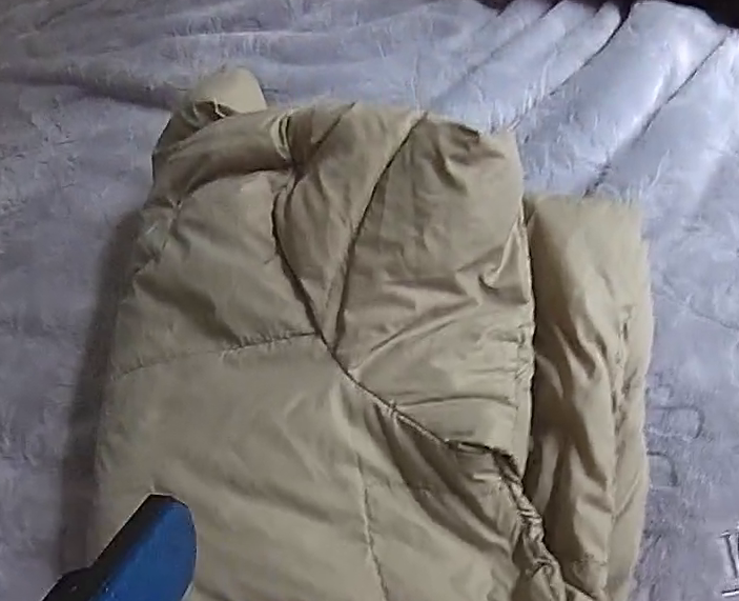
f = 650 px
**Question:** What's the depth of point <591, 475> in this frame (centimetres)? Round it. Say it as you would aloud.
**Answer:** Twenty-two centimetres

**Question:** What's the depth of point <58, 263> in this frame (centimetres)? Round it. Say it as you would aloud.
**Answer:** Fifty-three centimetres

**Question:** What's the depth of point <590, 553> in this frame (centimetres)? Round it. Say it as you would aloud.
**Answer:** Twenty-one centimetres

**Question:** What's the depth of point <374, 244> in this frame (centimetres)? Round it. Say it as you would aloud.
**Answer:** Twenty-nine centimetres

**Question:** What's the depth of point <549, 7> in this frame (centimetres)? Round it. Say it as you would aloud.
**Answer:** Fifty-two centimetres

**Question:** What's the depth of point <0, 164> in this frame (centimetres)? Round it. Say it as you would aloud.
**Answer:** Sixty-eight centimetres

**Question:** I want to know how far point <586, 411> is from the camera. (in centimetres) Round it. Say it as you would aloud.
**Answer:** Twenty-three centimetres

